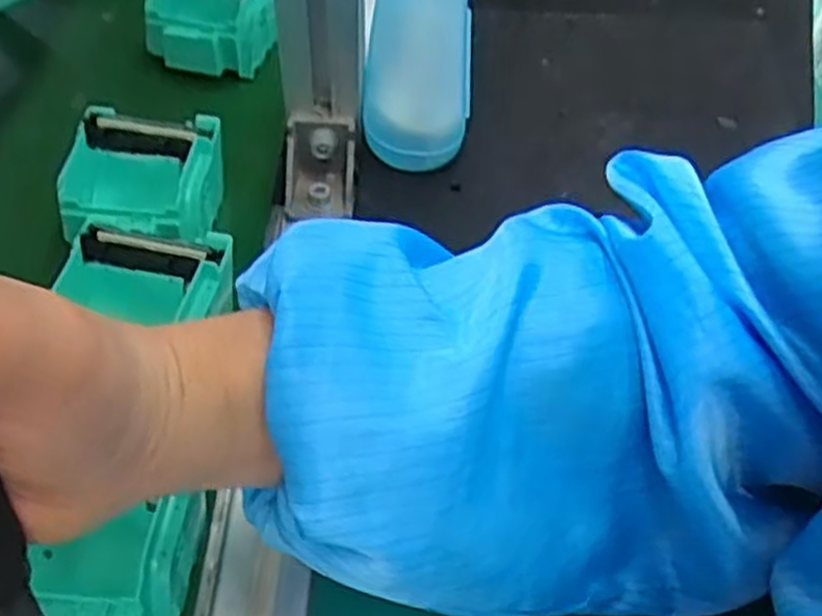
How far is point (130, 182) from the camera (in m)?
0.418
